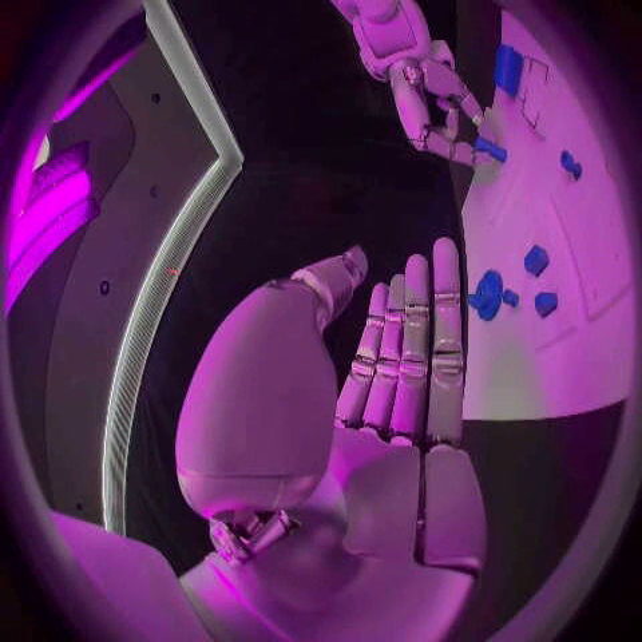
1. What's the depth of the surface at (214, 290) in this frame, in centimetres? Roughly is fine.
76cm
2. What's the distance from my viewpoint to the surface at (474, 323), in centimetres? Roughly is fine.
25cm
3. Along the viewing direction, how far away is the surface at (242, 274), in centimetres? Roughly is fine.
73cm
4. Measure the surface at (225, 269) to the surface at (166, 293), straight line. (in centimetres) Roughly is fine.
46cm
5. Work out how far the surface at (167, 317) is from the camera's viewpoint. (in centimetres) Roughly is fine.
83cm
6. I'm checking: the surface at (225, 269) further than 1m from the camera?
no
